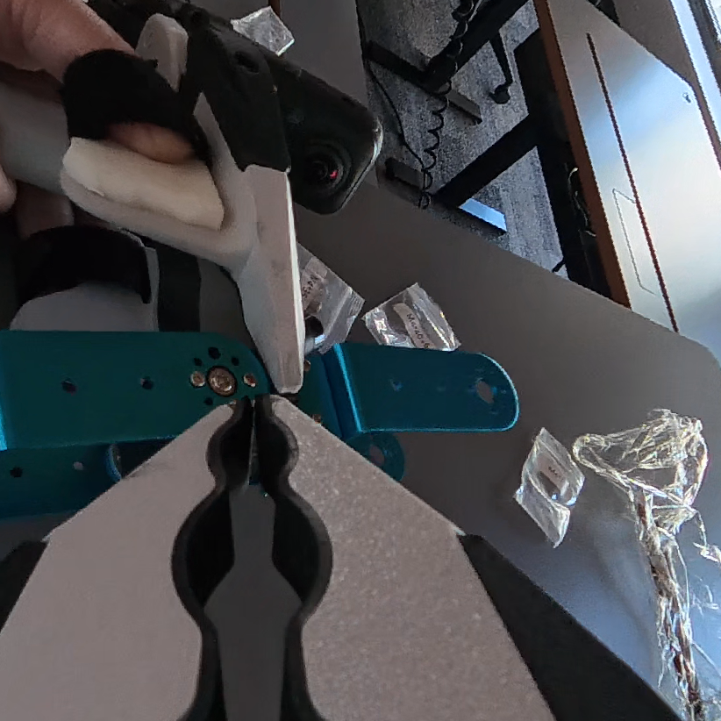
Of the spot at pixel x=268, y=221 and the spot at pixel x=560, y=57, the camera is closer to the spot at pixel x=268, y=221.
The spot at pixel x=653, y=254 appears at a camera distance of 172.1 centimeters.
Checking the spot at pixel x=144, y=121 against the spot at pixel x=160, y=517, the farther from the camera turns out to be the spot at pixel x=144, y=121.
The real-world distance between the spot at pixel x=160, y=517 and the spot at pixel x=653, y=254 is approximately 176.5 centimeters.
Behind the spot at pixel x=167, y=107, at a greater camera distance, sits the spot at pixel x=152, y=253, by 3.8 centimeters.
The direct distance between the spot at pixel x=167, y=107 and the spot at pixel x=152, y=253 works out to 5.2 centimeters.
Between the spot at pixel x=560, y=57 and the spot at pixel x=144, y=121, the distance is 183.8 centimeters.
